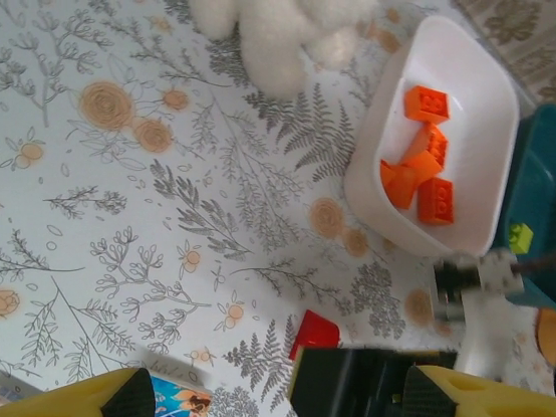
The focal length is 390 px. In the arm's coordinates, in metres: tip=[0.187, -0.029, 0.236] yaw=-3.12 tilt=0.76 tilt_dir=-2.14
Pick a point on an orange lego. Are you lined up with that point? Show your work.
Orange lego: pixel (425, 105)
Where the gripper would land, going straight down: (135, 332)
Error right in the image ≈ 0.295 m
Error up in the image ≈ 0.236 m
Image right, in the arm's axes = (cos(yaw), sin(yaw)) = (cos(-3.12), sin(-3.12)) = (-1.000, -0.022)
Image up, in the arm's axes = (-sin(yaw), cos(yaw)) = (0.022, -1.000)
Move = error right · image right + error up · image up = 0.295 · (-1.000, -0.022) + 0.236 · (0.022, -1.000) = (-0.290, -0.242) m
New position = tip + move = (0.187, -0.029) + (-0.290, -0.242) = (-0.103, -0.271) m
Distance to move = √((-0.290)² + (-0.242)²) = 0.378 m
Lined up (within 0.02 m)? 0.378 ≥ 0.02, so no
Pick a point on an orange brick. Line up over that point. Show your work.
Orange brick: pixel (436, 191)
Where the gripper would land, going straight down: (135, 332)
Error right in the image ≈ 0.304 m
Error up in the image ≈ 0.137 m
Image right, in the arm's axes = (cos(yaw), sin(yaw)) = (cos(-3.12), sin(-3.12)) = (-1.000, -0.022)
Image up, in the arm's axes = (-sin(yaw), cos(yaw)) = (0.022, -1.000)
Move = error right · image right + error up · image up = 0.304 · (-1.000, -0.022) + 0.137 · (0.022, -1.000) = (-0.301, -0.144) m
New position = tip + move = (0.187, -0.029) + (-0.301, -0.144) = (-0.114, -0.173) m
Distance to move = √((-0.301)² + (-0.144)²) = 0.334 m
Lined up before the move (within 0.02 m)? 0.334 ≥ 0.02, so no
